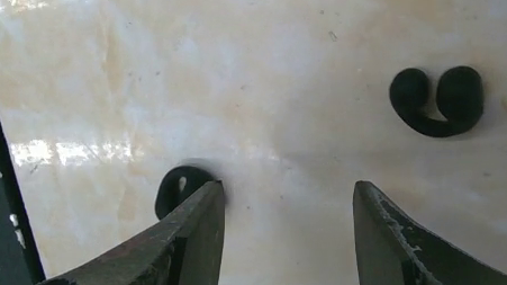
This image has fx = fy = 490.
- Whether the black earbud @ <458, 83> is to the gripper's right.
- Yes
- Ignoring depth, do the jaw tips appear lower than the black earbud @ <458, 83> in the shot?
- Yes.
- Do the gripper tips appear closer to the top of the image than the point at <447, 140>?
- No.
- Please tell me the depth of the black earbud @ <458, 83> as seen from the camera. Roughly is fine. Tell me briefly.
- The depth is 136mm.
